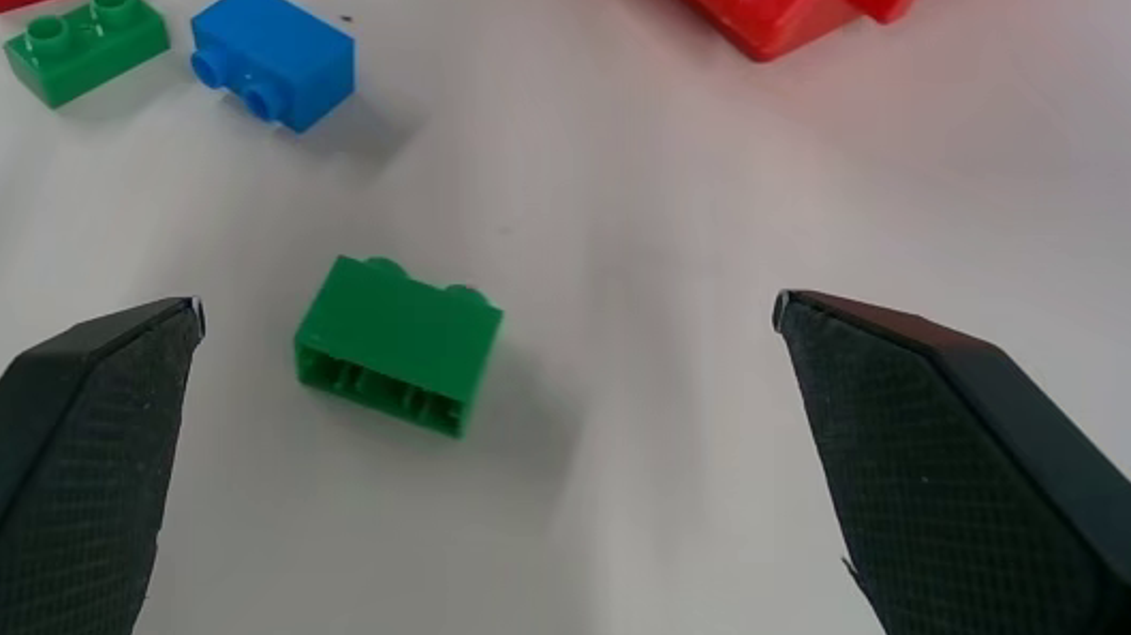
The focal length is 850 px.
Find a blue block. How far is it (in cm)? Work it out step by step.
Pixel: (264, 50)
Edge pixels: (195, 15), (344, 99)
Apparent size = √((344 - 195)² + (99 - 15)²) = 171 px
Actual size ≈ 3.9 cm
Distance = focal length × actual size / apparent size = 850 × 3.9 / 171 = 19.4 cm
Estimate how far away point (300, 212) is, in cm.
18.8
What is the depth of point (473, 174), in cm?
19.7
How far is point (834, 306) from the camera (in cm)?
9.3
